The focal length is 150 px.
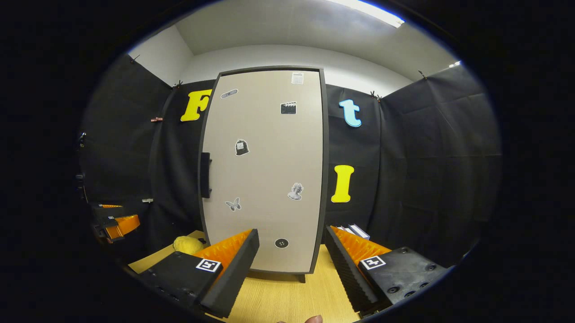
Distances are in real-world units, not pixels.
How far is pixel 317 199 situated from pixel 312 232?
10.2cm

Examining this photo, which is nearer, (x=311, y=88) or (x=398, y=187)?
(x=311, y=88)

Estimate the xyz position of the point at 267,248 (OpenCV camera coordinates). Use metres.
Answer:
(-0.057, 0.261, 0.326)

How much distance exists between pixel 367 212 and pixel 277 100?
0.99 m

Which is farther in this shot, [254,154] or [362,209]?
[362,209]

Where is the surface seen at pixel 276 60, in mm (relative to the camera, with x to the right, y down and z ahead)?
(-106, -1057, 956)

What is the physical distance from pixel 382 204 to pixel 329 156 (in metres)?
0.54

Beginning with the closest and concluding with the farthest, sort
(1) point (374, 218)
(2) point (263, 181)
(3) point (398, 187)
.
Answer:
1. (2) point (263, 181)
2. (3) point (398, 187)
3. (1) point (374, 218)

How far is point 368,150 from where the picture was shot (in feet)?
2.95

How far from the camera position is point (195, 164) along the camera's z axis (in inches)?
31.14

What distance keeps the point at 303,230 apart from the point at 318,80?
0.48 metres

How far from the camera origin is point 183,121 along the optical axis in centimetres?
76.3

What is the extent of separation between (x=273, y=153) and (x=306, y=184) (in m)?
0.11

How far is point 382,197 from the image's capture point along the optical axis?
0.81 m

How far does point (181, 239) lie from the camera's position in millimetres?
424

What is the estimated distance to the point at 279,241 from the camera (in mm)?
327

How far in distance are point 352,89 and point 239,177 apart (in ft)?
3.84

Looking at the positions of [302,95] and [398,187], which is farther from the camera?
[398,187]

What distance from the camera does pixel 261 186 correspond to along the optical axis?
13.09 inches

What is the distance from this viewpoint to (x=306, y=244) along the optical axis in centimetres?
32.8

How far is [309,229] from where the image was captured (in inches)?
13.01

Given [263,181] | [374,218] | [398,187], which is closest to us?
[263,181]

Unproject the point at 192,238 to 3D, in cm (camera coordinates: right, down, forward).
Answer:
(-45.1, 39.9, 47.9)
